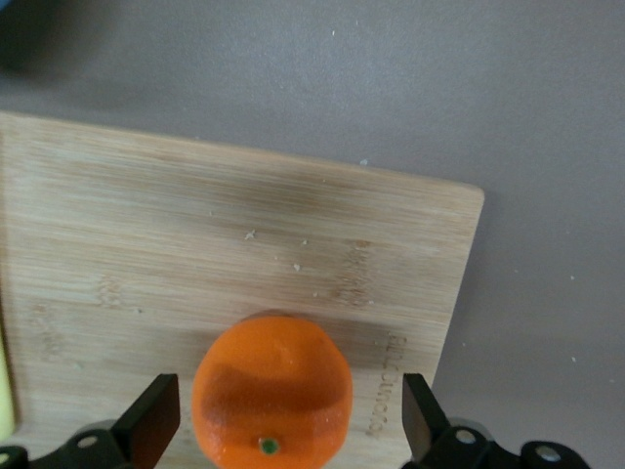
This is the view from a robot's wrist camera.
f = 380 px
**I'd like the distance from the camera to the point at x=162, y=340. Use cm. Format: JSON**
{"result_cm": 20.2}

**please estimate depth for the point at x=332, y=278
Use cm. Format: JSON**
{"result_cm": 19.4}

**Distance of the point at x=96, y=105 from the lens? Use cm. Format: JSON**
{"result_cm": 18.2}

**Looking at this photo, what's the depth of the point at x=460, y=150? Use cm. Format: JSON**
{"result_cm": 19.1}

